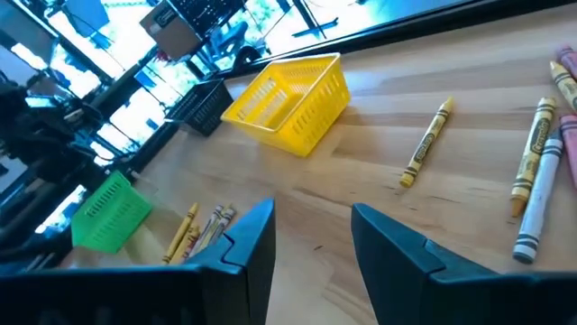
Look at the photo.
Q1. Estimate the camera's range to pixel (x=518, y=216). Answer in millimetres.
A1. 166 millimetres.

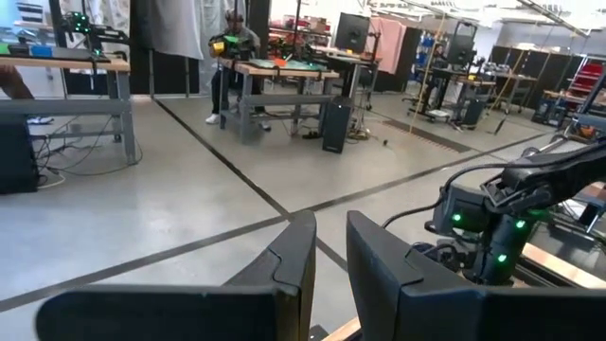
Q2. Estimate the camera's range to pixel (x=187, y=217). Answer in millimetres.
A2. 2146 millimetres.

